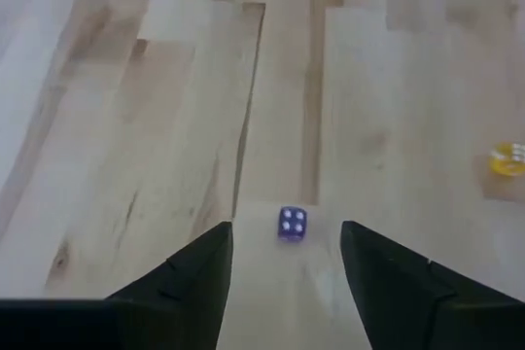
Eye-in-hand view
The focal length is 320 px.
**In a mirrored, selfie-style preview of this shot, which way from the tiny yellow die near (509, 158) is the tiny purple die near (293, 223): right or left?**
Right

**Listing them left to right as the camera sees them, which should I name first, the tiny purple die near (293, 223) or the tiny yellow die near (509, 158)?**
The tiny purple die

